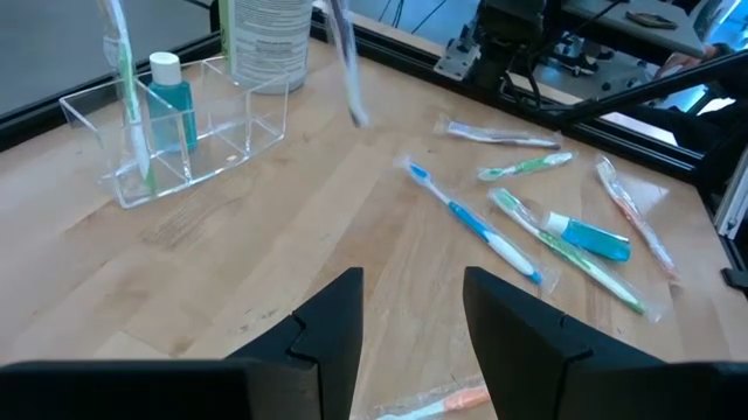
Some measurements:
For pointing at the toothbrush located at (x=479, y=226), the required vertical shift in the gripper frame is down.
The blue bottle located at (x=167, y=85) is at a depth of 30.5 cm.
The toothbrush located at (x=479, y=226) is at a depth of 38.1 cm.
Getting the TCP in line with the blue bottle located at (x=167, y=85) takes 18.1 cm to the left and 4.9 cm up.
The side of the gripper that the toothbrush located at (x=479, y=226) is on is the right.
